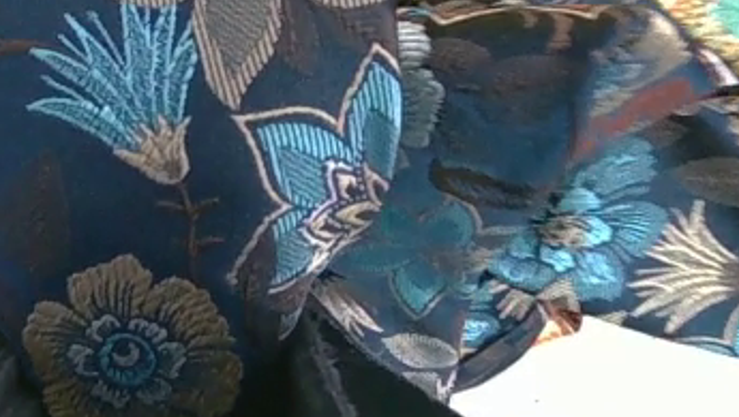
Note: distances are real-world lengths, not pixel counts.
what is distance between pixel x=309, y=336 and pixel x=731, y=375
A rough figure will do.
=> 0.26m
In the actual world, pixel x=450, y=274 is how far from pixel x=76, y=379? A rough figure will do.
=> 0.06m
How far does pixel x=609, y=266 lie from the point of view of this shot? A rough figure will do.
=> 0.16m
